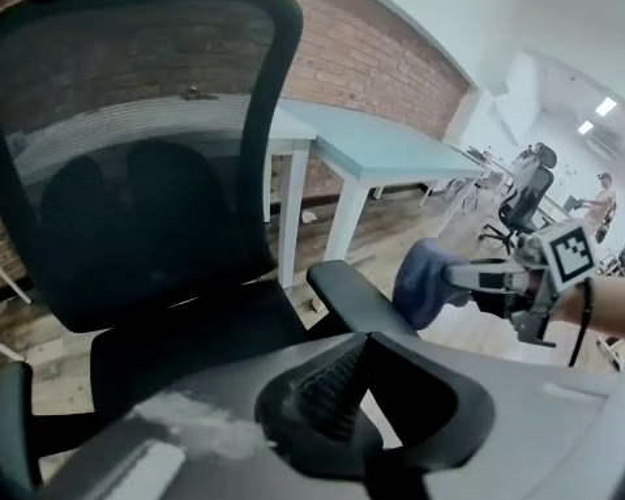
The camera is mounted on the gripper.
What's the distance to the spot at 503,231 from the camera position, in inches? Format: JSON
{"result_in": 71.1}
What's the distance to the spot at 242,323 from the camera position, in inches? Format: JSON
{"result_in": 16.2}
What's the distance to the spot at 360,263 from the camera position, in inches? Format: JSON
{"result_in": 47.6}
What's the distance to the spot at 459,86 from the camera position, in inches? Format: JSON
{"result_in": 47.6}
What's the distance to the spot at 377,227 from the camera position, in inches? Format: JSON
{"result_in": 58.6}
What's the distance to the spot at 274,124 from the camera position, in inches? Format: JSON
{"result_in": 18.2}
